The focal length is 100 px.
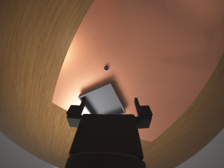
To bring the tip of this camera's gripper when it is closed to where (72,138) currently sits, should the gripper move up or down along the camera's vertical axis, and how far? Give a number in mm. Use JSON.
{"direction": "down", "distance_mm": 1029}

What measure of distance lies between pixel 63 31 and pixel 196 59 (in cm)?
119.2

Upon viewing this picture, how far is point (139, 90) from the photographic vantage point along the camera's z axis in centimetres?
46.7

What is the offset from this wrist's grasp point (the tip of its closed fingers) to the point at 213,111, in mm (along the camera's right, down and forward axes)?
(2267, 595, 1316)

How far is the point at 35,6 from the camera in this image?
2.580 feet

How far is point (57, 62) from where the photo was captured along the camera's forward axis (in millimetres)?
1109

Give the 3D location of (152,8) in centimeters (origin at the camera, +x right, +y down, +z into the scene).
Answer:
(15.9, -29.7, 31.4)

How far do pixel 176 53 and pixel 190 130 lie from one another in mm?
2272

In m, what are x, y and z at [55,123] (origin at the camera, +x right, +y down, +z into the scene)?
(-0.997, 0.690, 1.558)

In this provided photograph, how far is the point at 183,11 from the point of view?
0.991 feet

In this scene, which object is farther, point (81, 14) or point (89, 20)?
point (81, 14)

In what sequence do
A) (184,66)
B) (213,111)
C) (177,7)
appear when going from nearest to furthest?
(177,7) < (184,66) < (213,111)

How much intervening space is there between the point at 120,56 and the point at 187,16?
372 mm

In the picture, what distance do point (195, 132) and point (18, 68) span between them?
3.726m

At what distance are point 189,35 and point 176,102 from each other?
0.352 meters

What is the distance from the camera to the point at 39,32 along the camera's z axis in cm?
94.1

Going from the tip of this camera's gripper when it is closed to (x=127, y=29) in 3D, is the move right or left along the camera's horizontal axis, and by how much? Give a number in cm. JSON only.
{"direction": "right", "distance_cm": 6.2}

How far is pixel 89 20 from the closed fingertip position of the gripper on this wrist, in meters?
0.325

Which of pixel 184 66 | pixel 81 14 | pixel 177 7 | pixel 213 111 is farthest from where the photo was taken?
pixel 213 111

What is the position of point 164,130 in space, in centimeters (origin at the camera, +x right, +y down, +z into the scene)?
(35.5, 31.7, 60.0)

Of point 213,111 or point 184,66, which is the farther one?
point 213,111

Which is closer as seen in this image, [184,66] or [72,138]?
[184,66]

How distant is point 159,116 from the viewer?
538mm

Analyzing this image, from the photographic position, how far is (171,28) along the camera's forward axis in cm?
34.4

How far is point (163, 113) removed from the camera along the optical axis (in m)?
0.531

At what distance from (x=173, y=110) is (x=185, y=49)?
13.49 inches

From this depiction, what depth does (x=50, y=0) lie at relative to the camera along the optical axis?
0.780 meters
